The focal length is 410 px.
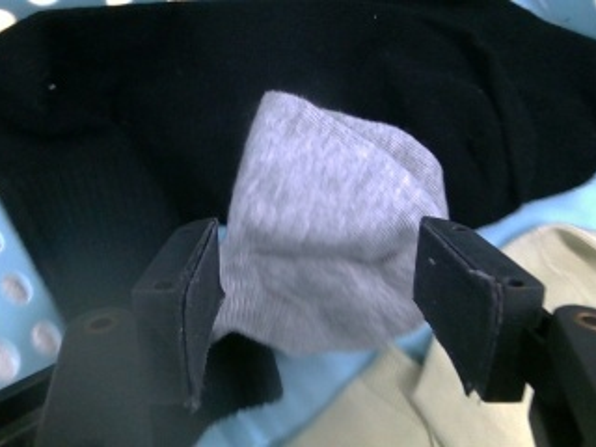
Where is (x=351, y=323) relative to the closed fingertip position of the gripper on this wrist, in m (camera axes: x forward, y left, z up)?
(0.007, -0.011, -0.021)

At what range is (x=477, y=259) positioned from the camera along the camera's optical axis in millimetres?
78

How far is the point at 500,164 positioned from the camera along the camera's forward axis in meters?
0.135

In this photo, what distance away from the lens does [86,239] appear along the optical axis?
0.391 ft

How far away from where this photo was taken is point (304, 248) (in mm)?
113

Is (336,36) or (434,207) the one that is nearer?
(434,207)

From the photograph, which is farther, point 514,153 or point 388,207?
point 514,153

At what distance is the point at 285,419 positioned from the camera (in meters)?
0.150

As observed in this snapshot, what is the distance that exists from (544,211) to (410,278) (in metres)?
0.070

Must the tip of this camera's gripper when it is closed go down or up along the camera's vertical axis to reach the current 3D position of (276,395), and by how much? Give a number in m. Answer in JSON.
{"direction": "down", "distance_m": 0.054}

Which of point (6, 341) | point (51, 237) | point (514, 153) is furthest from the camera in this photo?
point (514, 153)

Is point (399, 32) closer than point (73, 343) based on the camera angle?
No

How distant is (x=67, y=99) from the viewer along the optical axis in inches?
4.75

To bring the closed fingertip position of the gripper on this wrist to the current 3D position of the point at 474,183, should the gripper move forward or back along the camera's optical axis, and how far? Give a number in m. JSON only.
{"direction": "forward", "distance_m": 0.023}

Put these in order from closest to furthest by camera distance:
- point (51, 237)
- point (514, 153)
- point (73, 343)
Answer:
point (73, 343) < point (51, 237) < point (514, 153)

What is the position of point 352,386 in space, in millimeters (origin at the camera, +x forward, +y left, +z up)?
(149, -20, -60)

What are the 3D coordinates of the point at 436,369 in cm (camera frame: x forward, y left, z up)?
(14.3, -4.9, -5.1)

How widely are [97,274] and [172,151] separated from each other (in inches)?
1.96

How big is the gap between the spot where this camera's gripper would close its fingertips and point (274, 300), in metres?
0.019

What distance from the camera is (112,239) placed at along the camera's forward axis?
0.407 feet

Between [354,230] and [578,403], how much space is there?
0.212ft

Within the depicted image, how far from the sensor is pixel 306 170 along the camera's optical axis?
0.376 feet

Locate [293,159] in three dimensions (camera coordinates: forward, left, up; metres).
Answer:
(0.115, 0.001, 0.018)

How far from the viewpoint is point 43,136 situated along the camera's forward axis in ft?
0.384

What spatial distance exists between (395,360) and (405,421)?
0.076ft

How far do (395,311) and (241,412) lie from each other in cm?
7.3

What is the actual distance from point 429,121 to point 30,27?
0.397 ft
